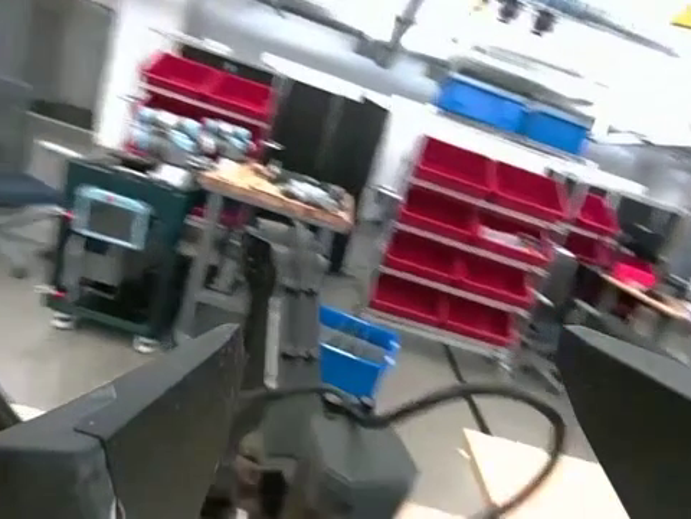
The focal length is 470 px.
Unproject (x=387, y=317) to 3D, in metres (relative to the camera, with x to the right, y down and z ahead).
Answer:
(0.319, 0.434, 3.450)

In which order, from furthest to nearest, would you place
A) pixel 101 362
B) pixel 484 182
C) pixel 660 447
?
1. pixel 484 182
2. pixel 101 362
3. pixel 660 447

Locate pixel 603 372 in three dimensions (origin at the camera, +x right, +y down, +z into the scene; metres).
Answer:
(0.050, 0.022, 0.088)

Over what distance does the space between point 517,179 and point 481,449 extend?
281.4 centimetres

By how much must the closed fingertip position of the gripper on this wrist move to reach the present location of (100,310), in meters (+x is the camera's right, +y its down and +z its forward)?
(-1.298, 0.250, 2.345)

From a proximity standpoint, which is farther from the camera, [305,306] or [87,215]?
[87,215]

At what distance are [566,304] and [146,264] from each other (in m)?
3.03

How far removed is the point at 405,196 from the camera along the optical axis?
11.029ft

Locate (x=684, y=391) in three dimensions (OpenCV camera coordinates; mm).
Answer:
(53, 21, 71)

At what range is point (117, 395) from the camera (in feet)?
0.23

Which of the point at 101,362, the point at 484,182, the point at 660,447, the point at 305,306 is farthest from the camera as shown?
the point at 484,182

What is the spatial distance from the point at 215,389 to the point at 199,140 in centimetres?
274.0

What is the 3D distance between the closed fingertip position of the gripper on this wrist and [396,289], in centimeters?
338.9

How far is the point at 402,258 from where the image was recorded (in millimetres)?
3444

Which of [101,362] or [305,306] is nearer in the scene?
[305,306]

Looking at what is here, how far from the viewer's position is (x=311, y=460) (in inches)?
10.12

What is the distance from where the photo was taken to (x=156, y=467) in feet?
0.23

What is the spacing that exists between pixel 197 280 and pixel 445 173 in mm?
1864

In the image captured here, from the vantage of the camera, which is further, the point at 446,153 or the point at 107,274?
the point at 446,153

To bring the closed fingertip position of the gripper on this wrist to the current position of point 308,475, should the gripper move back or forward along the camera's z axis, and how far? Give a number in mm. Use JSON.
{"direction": "forward", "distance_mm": 143}

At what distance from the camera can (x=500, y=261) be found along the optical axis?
3.41 metres

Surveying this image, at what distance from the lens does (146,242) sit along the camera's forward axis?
240.9 centimetres

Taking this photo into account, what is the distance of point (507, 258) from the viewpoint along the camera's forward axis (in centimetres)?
338.3

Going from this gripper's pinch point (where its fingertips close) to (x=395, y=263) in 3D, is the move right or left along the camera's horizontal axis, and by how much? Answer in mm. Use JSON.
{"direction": "right", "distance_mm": 354}

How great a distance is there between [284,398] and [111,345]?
2389mm

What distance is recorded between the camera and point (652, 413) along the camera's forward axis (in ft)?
0.25

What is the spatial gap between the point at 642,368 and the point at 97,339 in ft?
8.89
